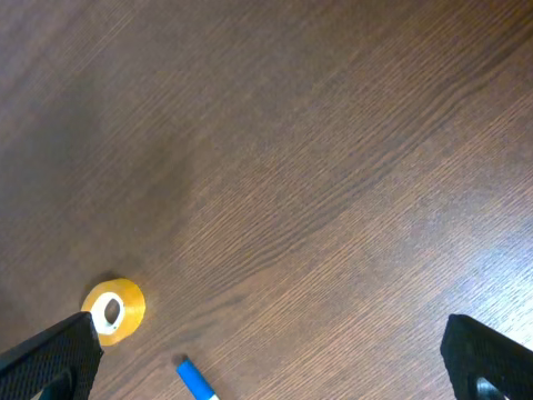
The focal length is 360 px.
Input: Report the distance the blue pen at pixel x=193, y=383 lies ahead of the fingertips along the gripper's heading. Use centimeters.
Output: 14.3
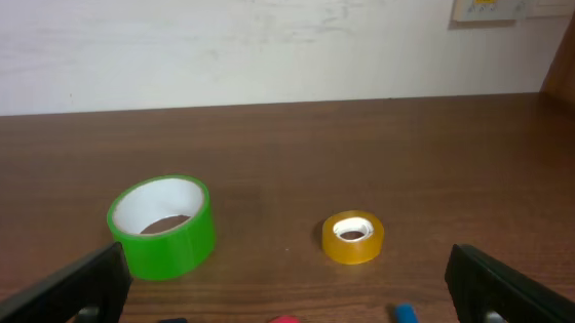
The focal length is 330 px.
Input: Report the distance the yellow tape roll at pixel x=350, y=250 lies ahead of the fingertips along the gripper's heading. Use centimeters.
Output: 15.7
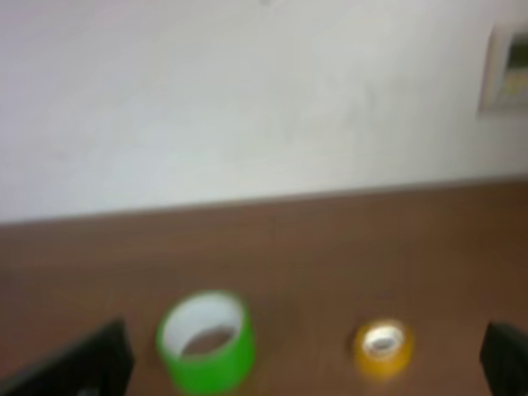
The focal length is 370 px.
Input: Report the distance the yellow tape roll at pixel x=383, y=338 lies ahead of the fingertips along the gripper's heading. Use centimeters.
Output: 21.5
